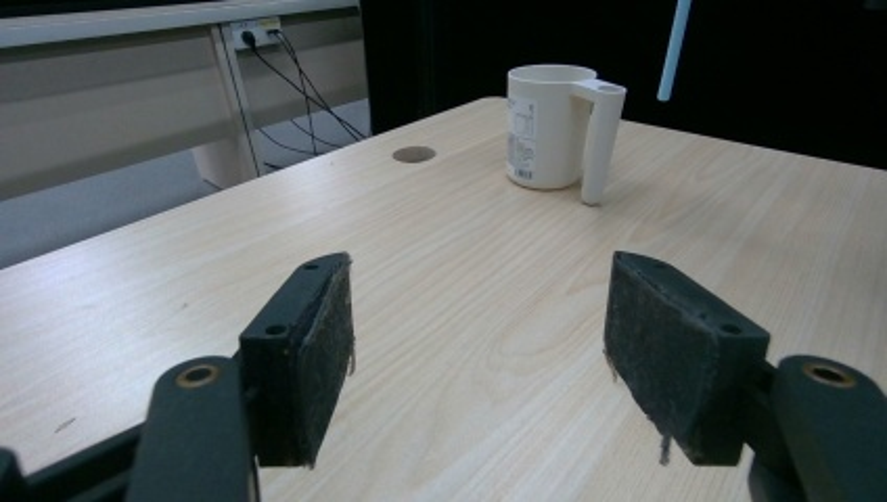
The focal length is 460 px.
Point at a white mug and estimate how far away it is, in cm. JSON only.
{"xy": [565, 105], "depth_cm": 36.8}
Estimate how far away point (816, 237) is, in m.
0.35
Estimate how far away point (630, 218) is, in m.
0.38
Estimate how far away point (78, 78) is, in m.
1.15
